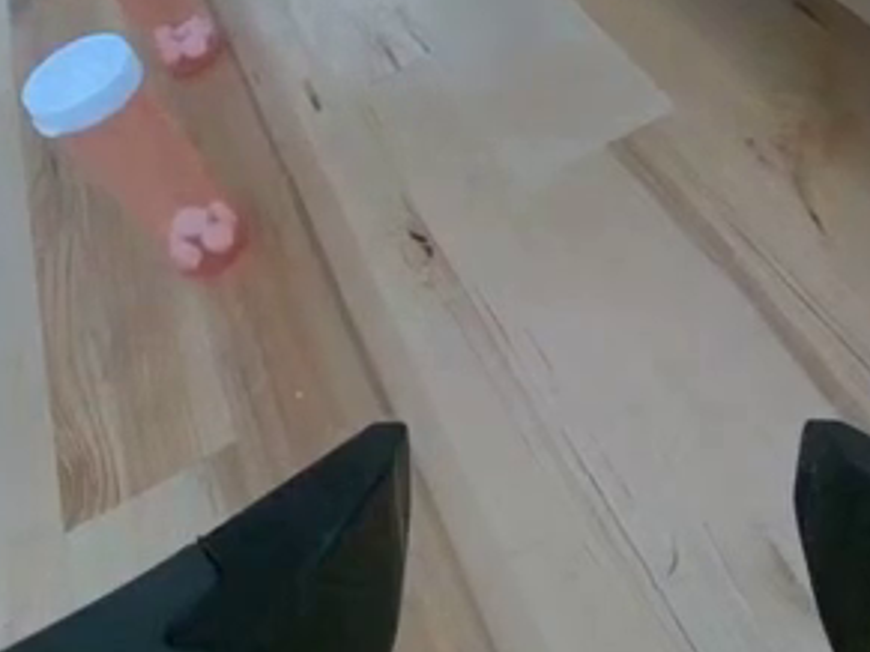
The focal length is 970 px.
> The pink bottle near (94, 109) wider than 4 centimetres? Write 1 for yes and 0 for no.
0
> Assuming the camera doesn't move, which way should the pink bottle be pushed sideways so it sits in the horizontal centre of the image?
right
